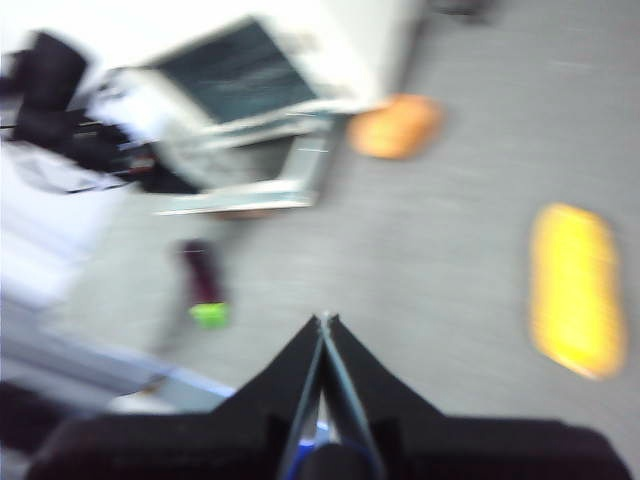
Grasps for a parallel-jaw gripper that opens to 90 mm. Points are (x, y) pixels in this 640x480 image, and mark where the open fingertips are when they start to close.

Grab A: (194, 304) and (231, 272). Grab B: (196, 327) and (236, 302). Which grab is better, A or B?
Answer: A

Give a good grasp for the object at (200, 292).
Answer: [[190, 293], [230, 270]]

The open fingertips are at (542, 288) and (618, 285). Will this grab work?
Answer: Yes

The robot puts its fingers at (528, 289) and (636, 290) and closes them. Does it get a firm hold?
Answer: Yes

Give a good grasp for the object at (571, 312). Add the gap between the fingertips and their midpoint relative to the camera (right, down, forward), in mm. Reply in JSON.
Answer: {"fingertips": [[536, 293], [626, 291]], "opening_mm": 62, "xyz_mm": [197, 42, 355]}

